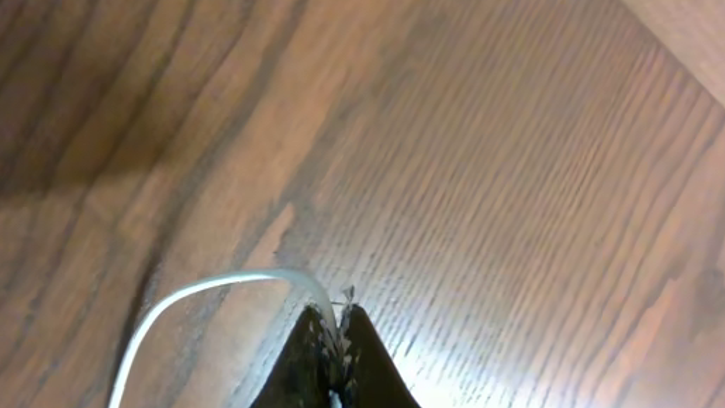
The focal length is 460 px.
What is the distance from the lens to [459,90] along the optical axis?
0.182m

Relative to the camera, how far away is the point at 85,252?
5.26 inches

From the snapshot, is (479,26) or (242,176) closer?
(242,176)

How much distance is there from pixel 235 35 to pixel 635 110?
185 mm

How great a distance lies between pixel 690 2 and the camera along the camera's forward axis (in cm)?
19.9

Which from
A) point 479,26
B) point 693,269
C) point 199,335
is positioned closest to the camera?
point 199,335

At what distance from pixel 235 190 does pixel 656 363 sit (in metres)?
0.226

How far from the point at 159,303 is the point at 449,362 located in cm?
11.6

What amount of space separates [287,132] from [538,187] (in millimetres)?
112

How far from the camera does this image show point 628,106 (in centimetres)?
21.9

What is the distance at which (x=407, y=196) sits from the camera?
6.96 inches

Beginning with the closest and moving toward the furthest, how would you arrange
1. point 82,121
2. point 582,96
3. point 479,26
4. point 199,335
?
point 82,121 < point 199,335 < point 479,26 < point 582,96

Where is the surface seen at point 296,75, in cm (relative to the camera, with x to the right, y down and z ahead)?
(-2.3, -4.5, 15.5)

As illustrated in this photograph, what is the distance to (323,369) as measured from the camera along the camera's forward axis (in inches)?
2.80

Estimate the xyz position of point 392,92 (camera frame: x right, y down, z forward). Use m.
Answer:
(0.011, -0.042, 0.170)

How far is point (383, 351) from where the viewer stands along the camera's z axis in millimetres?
80

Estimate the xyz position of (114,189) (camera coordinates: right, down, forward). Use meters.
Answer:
(-0.077, -0.005, 0.135)

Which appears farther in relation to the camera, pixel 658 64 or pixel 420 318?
pixel 658 64

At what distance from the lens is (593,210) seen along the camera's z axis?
216 millimetres

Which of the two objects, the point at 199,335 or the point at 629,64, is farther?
the point at 629,64

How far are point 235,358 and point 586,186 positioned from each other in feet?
0.545

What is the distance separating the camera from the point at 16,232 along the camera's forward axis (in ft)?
0.412

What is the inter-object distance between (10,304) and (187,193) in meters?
0.060
